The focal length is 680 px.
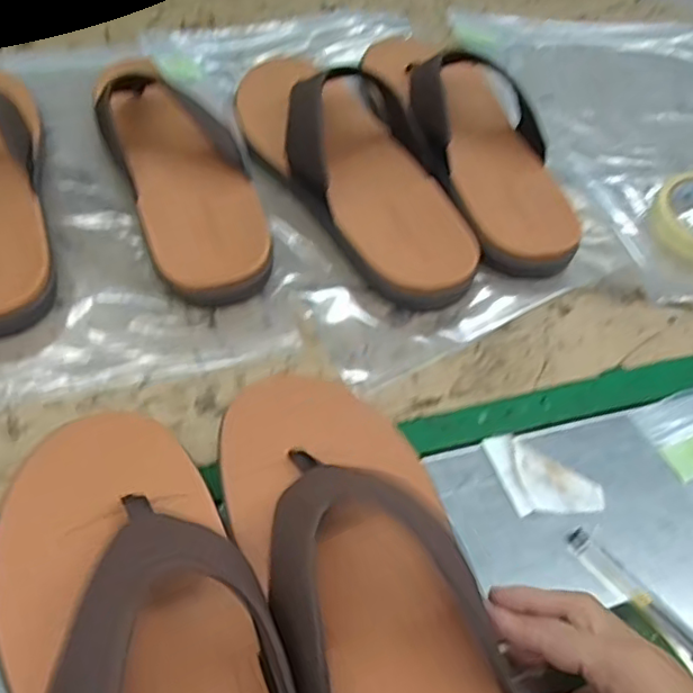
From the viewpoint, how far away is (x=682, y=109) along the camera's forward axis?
0.670 meters

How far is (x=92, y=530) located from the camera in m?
0.328

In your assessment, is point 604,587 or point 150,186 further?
point 150,186

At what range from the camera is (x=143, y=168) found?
0.503m

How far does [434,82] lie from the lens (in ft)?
1.795

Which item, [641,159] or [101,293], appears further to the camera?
[641,159]

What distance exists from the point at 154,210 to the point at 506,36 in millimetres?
408

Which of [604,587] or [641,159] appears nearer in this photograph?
[604,587]

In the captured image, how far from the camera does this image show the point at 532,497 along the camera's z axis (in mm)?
401

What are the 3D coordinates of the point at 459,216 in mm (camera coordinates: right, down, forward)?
(85, -98, 508)

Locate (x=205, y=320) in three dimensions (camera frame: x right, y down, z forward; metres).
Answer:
(-0.098, -0.018, 0.471)

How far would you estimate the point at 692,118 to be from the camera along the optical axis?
660 mm

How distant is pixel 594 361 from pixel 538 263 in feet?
0.275

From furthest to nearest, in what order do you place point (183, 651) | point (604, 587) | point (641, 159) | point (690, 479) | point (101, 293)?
1. point (641, 159)
2. point (101, 293)
3. point (690, 479)
4. point (604, 587)
5. point (183, 651)

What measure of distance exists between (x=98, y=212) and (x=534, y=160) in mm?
357

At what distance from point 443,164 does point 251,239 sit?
0.168m

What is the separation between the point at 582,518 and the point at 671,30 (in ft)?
2.020

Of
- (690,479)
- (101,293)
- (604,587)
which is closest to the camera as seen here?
(604,587)

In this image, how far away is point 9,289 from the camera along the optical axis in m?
0.447

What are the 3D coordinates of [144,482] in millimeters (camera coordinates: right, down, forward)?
(-106, 71, 354)

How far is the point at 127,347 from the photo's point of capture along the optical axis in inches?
17.73

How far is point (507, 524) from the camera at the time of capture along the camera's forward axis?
0.393m

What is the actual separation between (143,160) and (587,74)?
1.561ft
